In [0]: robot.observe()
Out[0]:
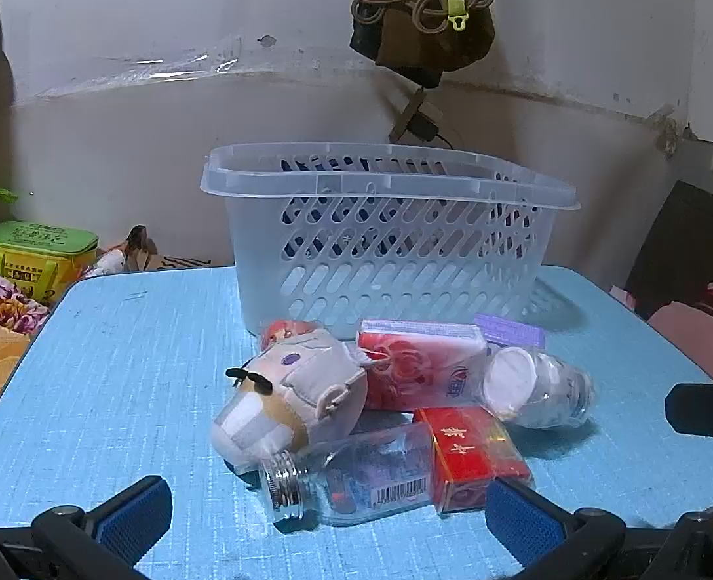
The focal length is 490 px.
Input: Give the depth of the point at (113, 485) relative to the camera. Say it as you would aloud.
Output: twenty-two centimetres
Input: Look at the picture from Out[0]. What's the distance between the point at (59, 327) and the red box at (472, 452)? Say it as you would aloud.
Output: thirty-four centimetres
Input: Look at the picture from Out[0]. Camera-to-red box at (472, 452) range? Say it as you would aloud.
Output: twenty-three centimetres
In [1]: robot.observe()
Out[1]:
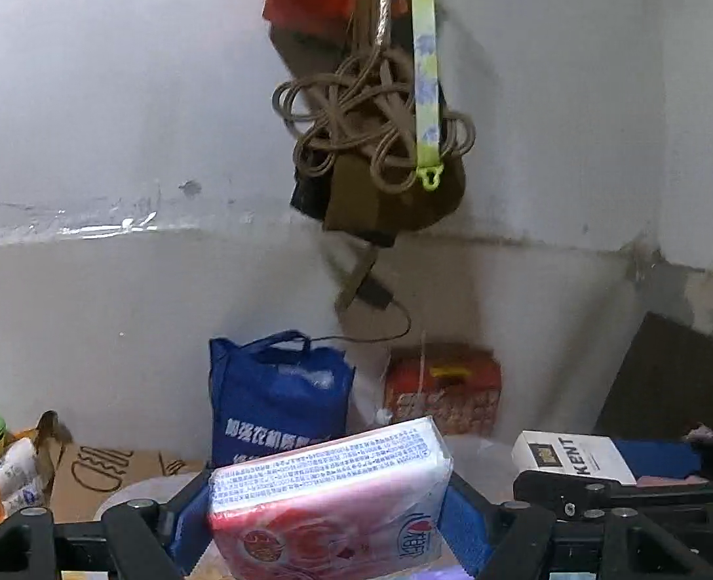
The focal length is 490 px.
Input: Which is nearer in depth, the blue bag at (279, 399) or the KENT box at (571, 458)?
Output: the KENT box
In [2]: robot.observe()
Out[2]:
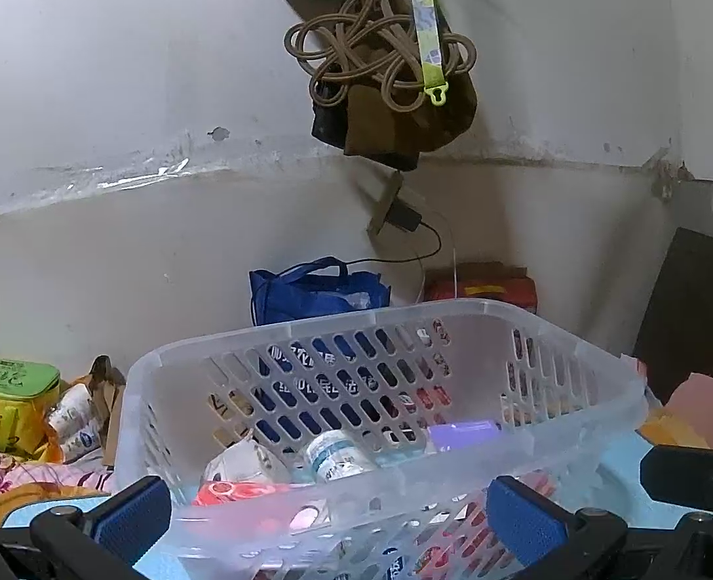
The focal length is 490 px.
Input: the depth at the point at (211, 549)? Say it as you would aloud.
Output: fifteen centimetres
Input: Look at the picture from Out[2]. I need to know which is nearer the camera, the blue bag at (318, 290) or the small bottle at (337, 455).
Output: the small bottle
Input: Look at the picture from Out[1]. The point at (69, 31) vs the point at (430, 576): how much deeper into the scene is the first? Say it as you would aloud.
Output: forty-three centimetres
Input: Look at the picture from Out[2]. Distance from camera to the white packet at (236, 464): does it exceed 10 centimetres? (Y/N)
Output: Y
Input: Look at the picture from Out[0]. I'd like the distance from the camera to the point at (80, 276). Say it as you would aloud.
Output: ninety-eight centimetres
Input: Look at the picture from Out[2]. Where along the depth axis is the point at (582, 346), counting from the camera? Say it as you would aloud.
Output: thirty centimetres
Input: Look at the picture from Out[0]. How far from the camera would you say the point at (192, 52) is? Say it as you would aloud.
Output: ninety-seven centimetres
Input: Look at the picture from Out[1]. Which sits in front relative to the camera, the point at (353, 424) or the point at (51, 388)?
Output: the point at (51, 388)
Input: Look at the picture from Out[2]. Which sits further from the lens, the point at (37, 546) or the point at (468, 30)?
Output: the point at (468, 30)
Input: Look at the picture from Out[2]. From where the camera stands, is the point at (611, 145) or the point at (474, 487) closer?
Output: the point at (474, 487)
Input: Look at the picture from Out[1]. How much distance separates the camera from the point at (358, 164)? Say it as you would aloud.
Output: sixty-nine centimetres
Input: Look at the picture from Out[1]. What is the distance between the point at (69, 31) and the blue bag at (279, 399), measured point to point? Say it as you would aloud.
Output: eighty-two centimetres
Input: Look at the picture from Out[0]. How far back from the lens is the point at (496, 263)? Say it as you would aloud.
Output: thirty-eight centimetres
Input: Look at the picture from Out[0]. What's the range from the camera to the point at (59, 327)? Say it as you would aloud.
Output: thirty-six centimetres
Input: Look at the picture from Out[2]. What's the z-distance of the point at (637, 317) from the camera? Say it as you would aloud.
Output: one hundred twenty-two centimetres
